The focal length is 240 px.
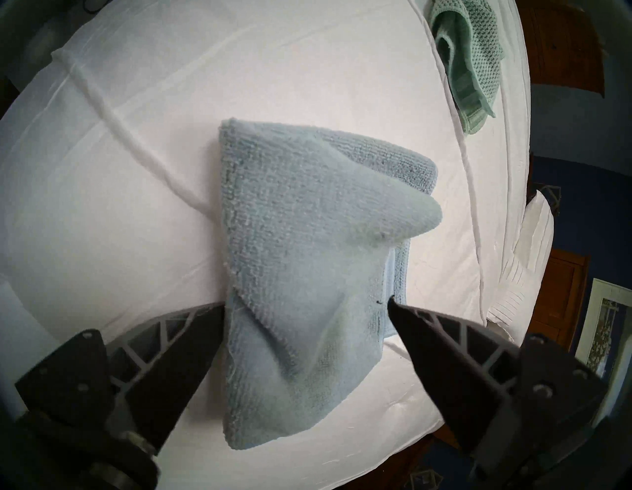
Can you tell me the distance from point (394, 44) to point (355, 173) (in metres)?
0.12

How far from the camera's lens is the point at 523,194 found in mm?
814

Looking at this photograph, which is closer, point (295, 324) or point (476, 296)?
point (295, 324)

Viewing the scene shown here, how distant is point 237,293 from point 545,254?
1.64m

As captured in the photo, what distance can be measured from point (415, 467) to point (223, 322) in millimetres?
1931

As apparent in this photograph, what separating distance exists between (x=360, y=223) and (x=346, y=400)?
0.583ft

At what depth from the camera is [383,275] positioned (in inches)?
6.18

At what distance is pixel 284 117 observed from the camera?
10.7 cm

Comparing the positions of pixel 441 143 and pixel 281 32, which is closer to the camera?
pixel 281 32

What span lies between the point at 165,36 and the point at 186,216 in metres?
0.08

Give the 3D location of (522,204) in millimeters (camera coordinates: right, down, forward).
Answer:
(909, -152, 913)

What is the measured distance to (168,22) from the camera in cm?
8.1

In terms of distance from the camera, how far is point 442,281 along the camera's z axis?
11.17 inches

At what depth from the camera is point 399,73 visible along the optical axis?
5.93 inches

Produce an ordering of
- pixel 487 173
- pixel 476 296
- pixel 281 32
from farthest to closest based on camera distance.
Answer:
pixel 476 296 → pixel 487 173 → pixel 281 32

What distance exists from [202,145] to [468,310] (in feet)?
1.89

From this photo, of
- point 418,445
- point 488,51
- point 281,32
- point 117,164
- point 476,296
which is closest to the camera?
point 117,164

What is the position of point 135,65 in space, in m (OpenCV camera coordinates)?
(-0.072, -0.071, 0.079)

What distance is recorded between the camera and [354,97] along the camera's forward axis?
129 mm

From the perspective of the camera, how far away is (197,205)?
9.4 cm

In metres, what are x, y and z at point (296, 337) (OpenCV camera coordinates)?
(-0.007, 0.040, 0.096)

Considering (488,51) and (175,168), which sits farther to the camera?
(488,51)

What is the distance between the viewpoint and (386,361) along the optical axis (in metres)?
0.23
